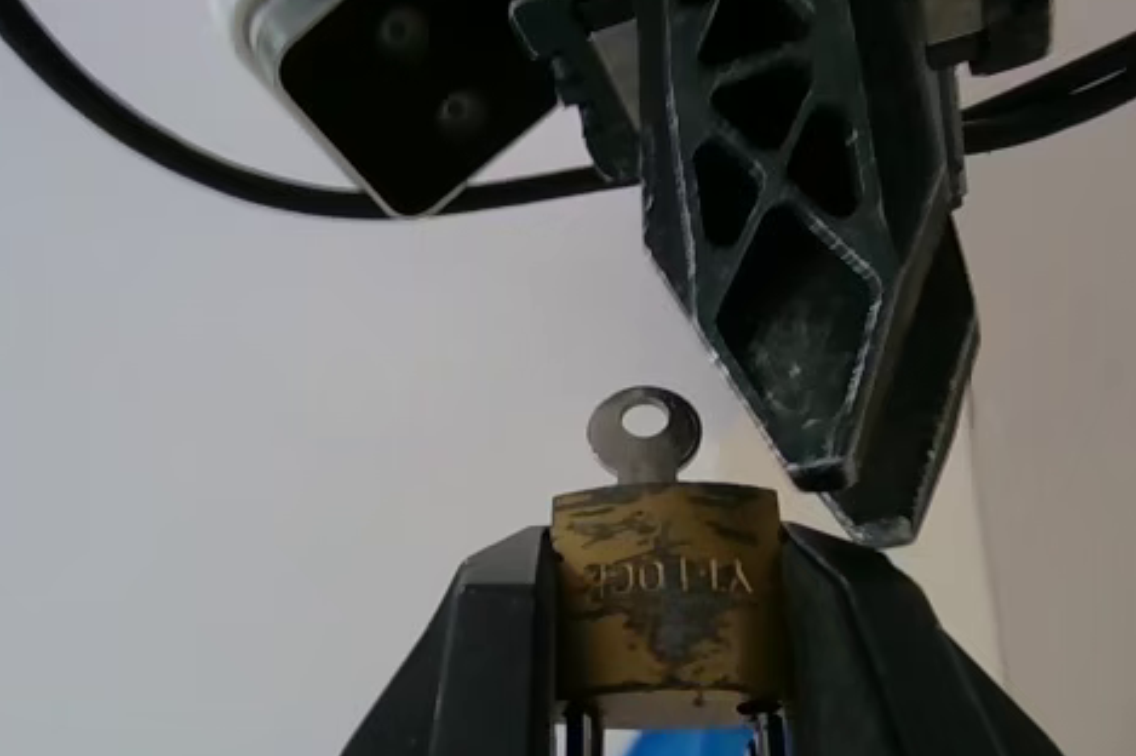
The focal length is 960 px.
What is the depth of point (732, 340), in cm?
8.9
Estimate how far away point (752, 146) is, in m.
0.079
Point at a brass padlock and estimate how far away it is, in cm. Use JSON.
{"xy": [672, 640], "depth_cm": 8.8}
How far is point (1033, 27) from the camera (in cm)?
10.1
